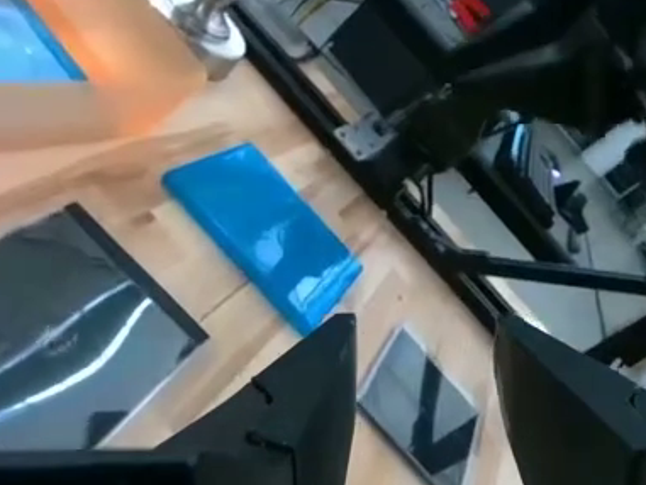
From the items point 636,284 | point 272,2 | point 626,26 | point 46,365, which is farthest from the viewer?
point 272,2

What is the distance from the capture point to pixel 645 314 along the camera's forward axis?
0.626m

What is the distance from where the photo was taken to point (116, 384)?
0.314m

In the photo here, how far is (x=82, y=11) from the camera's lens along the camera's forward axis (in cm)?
50.3

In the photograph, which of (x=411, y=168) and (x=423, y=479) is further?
(x=411, y=168)

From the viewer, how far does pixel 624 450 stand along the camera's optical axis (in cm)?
5.8

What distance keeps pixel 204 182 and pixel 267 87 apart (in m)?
0.261

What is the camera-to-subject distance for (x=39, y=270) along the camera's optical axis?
32.6cm

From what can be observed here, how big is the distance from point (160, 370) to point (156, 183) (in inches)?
6.54

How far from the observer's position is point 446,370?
1.846ft

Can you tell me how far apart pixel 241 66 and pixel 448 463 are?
1.638ft

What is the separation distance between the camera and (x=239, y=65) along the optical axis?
0.679 meters

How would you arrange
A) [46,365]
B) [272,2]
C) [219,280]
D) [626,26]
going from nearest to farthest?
[626,26] → [46,365] → [219,280] → [272,2]

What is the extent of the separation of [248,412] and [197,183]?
415 mm

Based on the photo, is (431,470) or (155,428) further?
(431,470)

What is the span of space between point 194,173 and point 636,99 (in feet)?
1.119

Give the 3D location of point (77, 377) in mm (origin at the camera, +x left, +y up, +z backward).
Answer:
(128, -71, -302)

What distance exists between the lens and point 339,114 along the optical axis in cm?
79.8

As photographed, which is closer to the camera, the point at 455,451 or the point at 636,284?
the point at 455,451

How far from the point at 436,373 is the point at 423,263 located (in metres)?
0.174

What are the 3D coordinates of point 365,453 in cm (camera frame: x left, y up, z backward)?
(-3.2, -15.8, -40.9)

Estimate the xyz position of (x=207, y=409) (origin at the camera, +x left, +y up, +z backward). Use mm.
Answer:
(70, -103, -346)

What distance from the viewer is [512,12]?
0.299m
